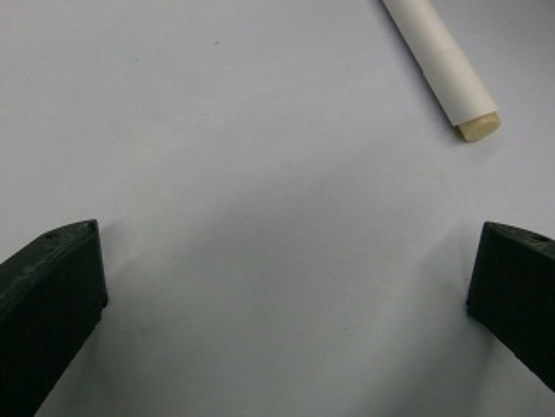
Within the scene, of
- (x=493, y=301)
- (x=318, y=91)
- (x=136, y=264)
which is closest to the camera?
(x=493, y=301)

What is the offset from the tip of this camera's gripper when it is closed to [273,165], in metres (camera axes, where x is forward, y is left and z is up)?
(0.003, 0.004, 0.021)

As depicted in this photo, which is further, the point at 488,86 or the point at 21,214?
the point at 488,86

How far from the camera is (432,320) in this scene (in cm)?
10.0

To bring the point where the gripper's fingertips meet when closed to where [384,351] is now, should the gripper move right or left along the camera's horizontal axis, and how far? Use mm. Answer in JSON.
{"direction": "right", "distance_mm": 24}

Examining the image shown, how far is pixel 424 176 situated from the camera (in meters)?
0.118

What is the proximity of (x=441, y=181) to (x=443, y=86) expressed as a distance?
32mm

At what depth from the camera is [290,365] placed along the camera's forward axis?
9.2 cm

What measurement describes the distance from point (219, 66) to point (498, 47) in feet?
0.339

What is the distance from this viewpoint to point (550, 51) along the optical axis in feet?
0.474

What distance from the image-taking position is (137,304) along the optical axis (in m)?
0.097

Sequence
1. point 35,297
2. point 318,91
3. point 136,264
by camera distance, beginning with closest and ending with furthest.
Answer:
1. point 35,297
2. point 136,264
3. point 318,91

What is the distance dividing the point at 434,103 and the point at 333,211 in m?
0.055

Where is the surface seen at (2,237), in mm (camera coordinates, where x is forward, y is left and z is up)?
(102, 78, -8)

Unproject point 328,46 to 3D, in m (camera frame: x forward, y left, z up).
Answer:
(0.140, -0.019, 0.060)

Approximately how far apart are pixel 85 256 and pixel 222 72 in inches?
3.30

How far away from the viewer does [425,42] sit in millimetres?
130

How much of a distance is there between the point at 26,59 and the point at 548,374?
0.173 m

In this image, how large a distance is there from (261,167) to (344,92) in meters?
0.041

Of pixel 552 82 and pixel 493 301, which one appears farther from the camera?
pixel 552 82

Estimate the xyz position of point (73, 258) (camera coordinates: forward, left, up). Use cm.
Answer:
(7.1, 4.0, -1.0)

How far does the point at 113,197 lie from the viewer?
0.358ft

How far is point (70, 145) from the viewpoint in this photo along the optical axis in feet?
0.380

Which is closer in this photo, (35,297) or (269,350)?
(35,297)

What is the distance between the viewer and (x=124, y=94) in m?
0.126

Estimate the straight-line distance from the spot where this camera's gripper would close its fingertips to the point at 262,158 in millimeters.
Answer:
24

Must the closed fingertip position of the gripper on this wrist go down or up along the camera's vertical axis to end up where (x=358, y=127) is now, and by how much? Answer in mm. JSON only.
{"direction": "up", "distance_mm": 34}
